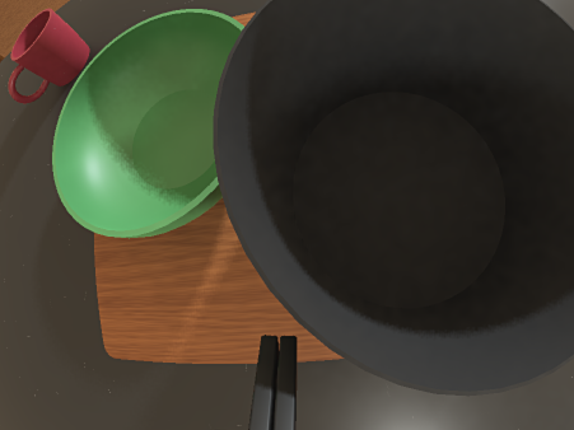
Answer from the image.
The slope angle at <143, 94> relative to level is 33°.
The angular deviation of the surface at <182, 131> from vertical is 90°.
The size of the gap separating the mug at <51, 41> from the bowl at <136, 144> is 111 mm.
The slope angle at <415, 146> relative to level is 0°.
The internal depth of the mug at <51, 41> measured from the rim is 77 mm.
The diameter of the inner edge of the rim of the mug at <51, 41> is 68 mm.
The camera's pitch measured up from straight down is 12°.
